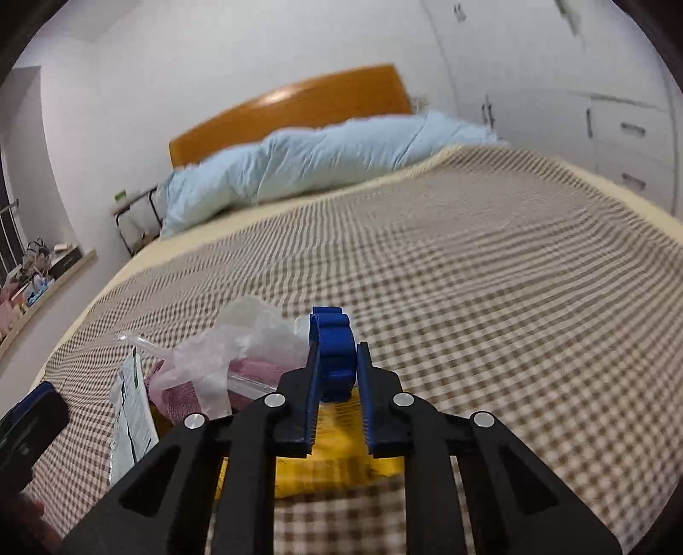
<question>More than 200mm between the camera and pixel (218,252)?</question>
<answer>yep</answer>
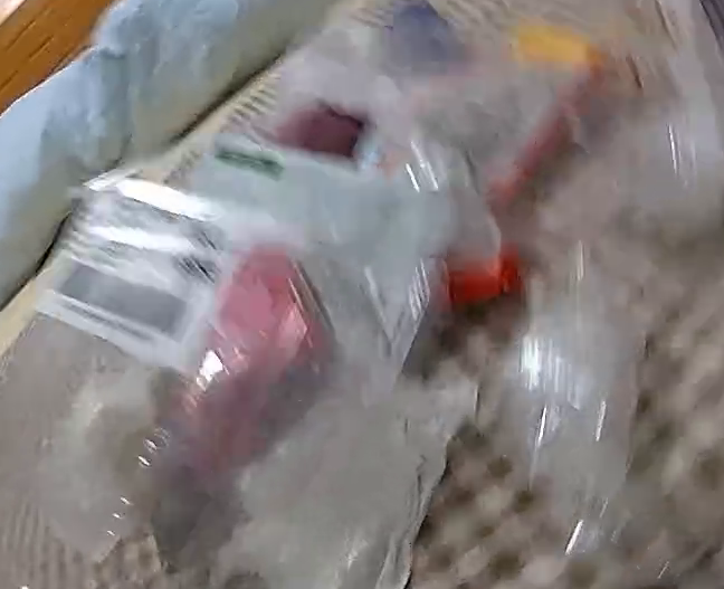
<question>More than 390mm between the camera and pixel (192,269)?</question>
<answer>nope</answer>
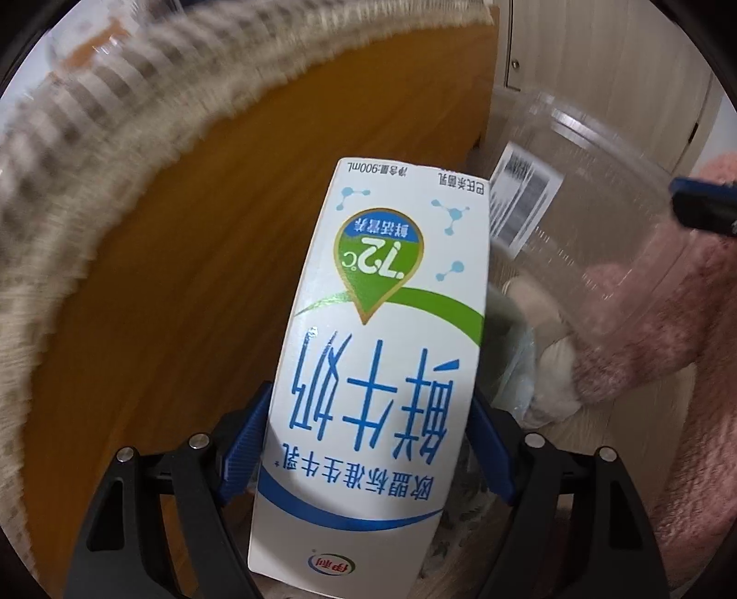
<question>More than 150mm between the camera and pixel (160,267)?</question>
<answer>nope</answer>
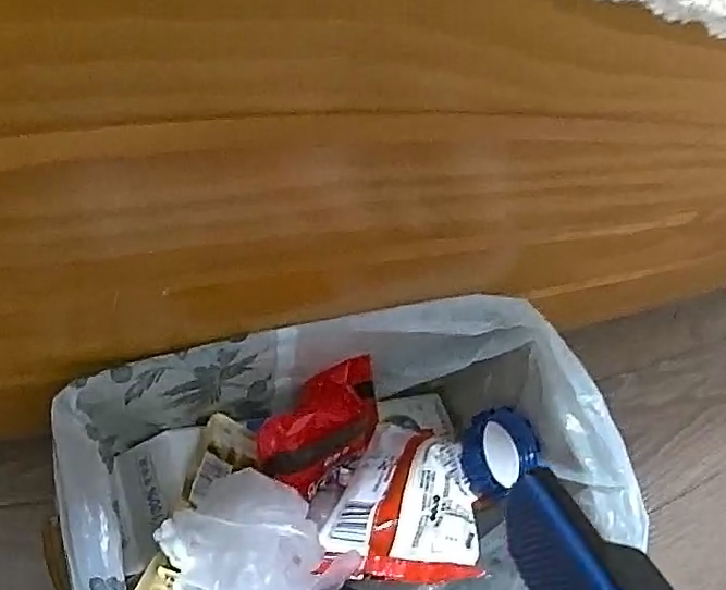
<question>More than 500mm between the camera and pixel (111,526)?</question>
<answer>nope</answer>
